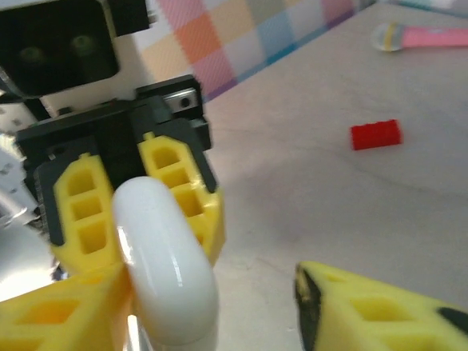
the small red brick located at (376,134) left-right offset from the gripper axis: right by 9 inches
the small red brick located at (376,134) distance along gripper axis: 14 inches
Camera frame vertical offset sign from the gripper axis for the case located at (165,264): up
the case located at (165,264) horizontal side vs hand: left
